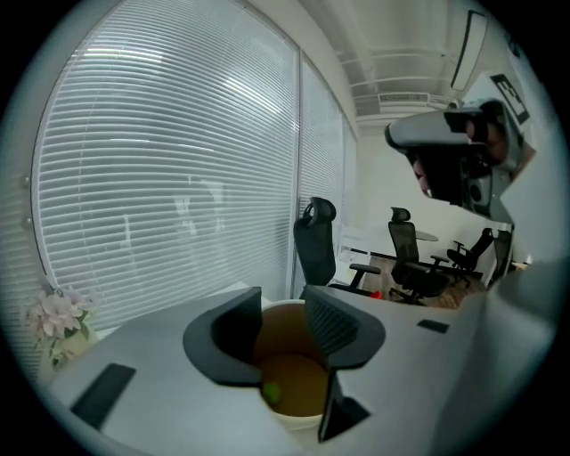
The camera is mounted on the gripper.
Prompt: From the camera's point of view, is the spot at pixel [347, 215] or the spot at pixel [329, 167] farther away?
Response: The spot at pixel [347, 215], I'd say.

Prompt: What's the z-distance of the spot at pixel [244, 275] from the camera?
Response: The spot at pixel [244, 275] sits about 23.4 inches away.

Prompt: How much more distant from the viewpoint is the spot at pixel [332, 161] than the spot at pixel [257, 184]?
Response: My estimate is 26.3 inches.

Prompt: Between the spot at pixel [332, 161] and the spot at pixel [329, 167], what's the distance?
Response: Straight line: 5.4 inches.

